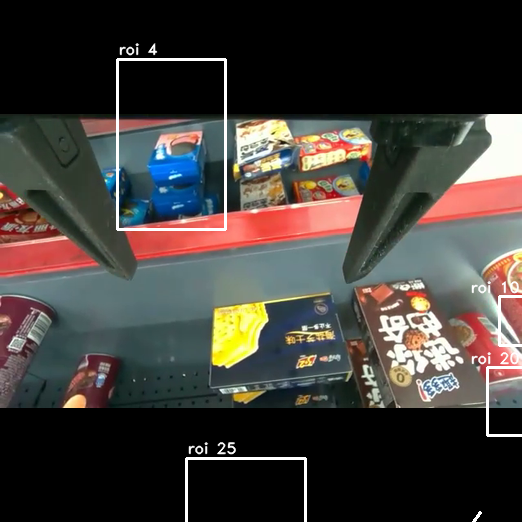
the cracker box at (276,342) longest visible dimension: 0.157 m
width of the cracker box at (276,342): 0.102 m
